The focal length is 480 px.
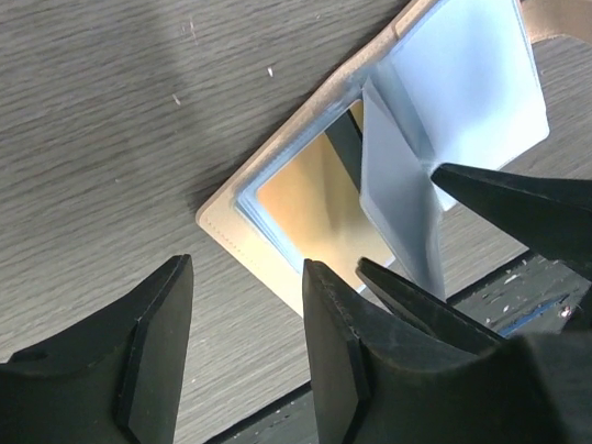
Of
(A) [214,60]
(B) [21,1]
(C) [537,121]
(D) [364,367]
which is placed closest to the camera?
(D) [364,367]

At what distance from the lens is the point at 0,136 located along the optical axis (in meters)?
0.127

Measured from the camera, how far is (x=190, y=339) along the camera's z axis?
203mm

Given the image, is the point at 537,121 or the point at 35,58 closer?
the point at 35,58

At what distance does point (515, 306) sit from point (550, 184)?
0.198 meters

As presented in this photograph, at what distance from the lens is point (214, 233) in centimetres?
17.7

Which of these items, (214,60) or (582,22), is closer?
(214,60)

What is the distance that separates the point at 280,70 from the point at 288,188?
0.142 feet

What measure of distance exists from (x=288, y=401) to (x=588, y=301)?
6.00 inches

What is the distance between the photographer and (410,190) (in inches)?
7.76

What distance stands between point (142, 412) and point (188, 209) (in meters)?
0.099

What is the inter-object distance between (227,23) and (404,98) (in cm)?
7.8

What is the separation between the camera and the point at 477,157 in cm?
22.8

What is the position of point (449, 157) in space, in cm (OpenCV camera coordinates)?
(6.8, -2.9, 21.8)

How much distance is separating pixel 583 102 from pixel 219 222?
0.722 ft

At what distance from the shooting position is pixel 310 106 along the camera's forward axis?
175 millimetres

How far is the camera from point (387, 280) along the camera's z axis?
0.601ft

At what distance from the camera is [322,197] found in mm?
191

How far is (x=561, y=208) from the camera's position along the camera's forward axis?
0.557ft

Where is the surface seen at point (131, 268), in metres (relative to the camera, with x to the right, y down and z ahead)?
(-0.061, 0.017, 0.170)

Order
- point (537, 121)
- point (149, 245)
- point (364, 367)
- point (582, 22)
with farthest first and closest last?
point (537, 121) → point (582, 22) → point (149, 245) → point (364, 367)

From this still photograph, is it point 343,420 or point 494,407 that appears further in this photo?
point 343,420

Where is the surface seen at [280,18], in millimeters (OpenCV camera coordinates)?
(-5, -68, 155)
